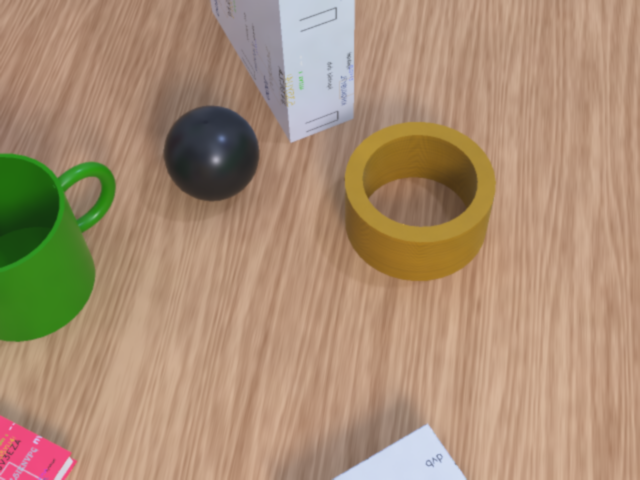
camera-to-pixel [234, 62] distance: 29in
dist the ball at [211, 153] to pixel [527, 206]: 9in
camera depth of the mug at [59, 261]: 23in
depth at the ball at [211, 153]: 24in
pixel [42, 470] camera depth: 22in
